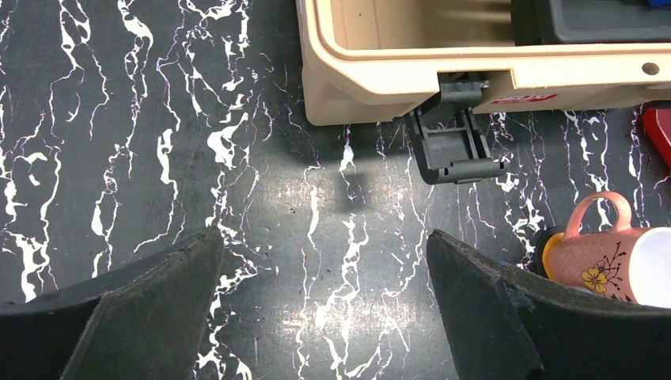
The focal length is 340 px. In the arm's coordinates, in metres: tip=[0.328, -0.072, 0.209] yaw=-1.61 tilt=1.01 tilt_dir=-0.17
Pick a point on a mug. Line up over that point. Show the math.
Mug: pixel (613, 261)
Going straight down, the gripper lands at: (287, 233)
Offset right in the image ~ 0.280 m
Offset up in the image ~ -0.025 m
Image right, in the arm's axes = (cos(yaw), sin(yaw)) = (cos(-1.61), sin(-1.61)) = (-0.039, -0.999)
Image up, in the arm's axes = (-sin(yaw), cos(yaw)) = (0.999, -0.039)
Move = offset right * image right + offset up * image up = 0.280 * (-0.039, -0.999) + (-0.025) * (0.999, -0.039) = (-0.036, -0.279) m
Target = tip + move = (0.328, -0.072) + (-0.036, -0.279) = (0.292, -0.351) m
Distance to move = sqrt((-0.036)**2 + (-0.279)**2) = 0.281 m
Lined up before the move (within 0.02 m)? 0.281 >= 0.02, so no
